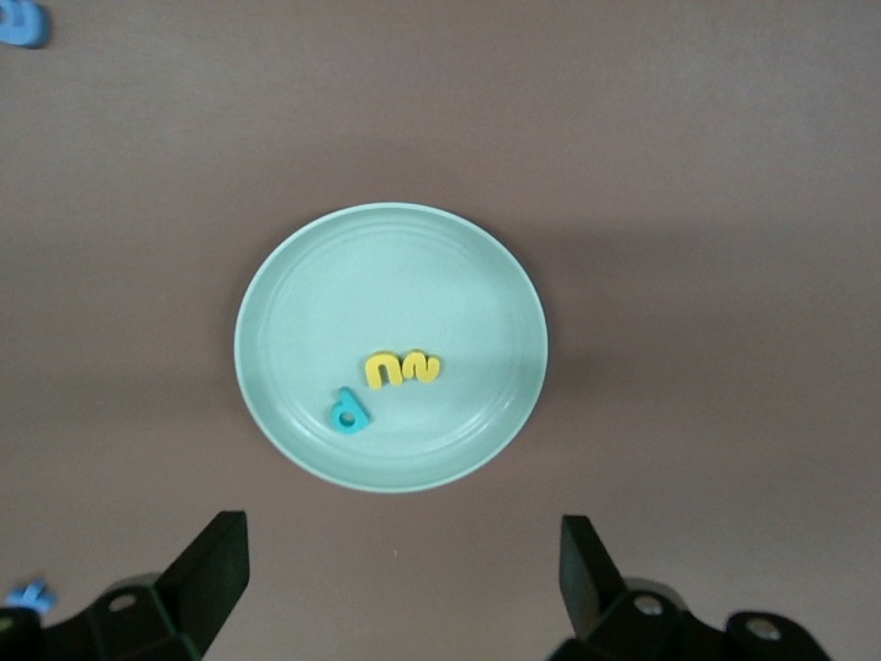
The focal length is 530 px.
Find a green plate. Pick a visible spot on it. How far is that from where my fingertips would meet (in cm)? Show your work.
Where the fingertips would meet: pixel (408, 526), depth: about 16.4 cm
Green plate: pixel (395, 278), depth: about 34.5 cm
Forward = object depth - fingertip depth = 34.5 - 16.4 = 18.1 cm
Right of the fingertips: about -2.0 cm
Down from the fingertips: about -9.5 cm
Distance = sqrt(forward^2 + right^2 + down^2) = sqrt(18.1^2 + (-2.0)^2 + (-9.5)^2) = 20.5 cm
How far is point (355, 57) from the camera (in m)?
0.30
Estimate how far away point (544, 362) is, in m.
0.35
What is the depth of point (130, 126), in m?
0.31
